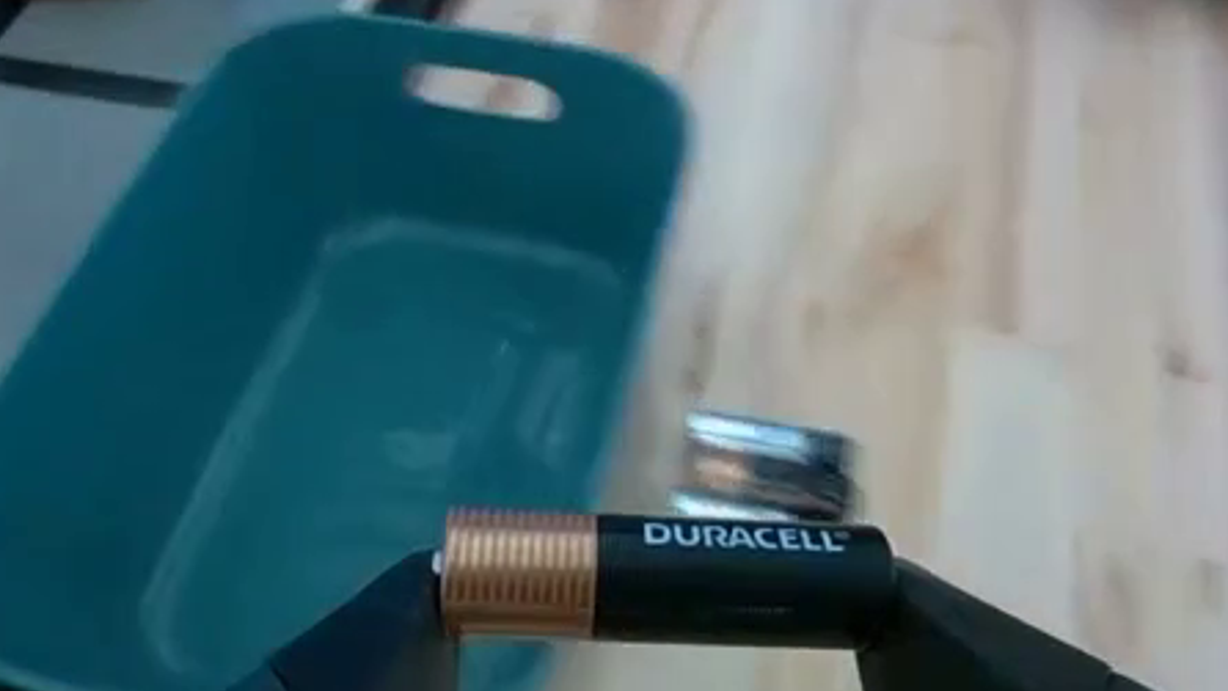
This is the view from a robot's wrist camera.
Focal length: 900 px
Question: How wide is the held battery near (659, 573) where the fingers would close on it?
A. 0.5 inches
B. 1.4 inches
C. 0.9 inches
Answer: A

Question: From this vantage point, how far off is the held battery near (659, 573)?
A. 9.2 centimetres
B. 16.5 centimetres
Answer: A

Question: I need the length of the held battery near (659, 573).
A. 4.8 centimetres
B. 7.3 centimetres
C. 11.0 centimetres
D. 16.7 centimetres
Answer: A

